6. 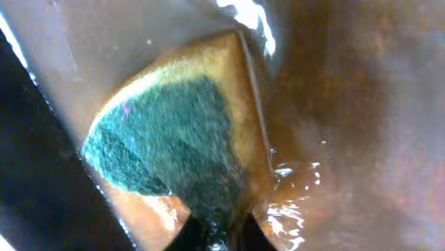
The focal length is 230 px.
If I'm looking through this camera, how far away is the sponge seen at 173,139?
0.073 metres
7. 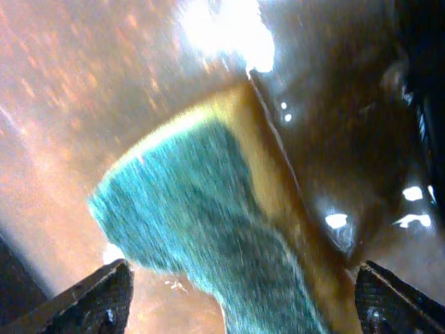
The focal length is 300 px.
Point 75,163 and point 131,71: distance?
0.044 metres
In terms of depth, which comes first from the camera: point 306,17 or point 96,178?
point 306,17
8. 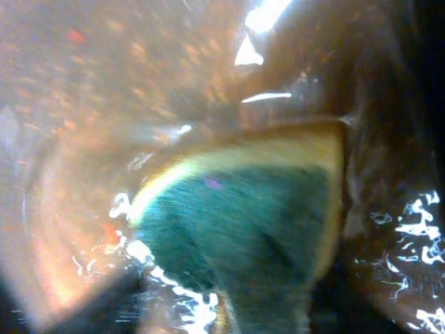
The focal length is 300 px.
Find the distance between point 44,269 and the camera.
0.124 metres
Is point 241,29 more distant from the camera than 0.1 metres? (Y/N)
N
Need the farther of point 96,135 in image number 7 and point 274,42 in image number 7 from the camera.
point 96,135 in image number 7
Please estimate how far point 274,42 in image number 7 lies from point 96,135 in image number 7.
0.069 metres
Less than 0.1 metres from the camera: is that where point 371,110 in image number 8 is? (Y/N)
Y
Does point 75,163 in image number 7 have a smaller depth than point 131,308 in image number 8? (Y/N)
N
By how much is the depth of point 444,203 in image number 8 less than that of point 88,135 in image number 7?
0.034 metres
